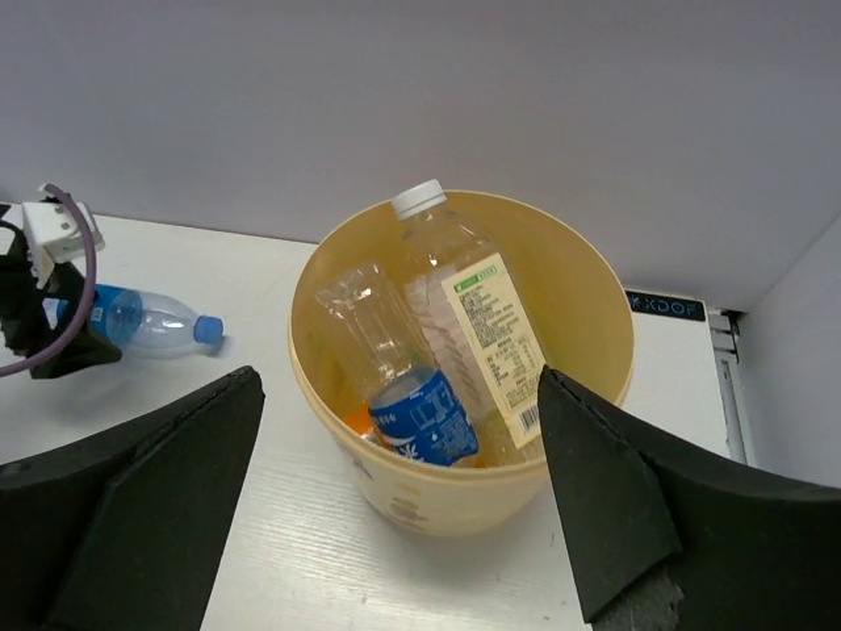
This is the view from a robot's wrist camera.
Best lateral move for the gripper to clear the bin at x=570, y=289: left.
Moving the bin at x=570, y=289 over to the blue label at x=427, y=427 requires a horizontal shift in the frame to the left.
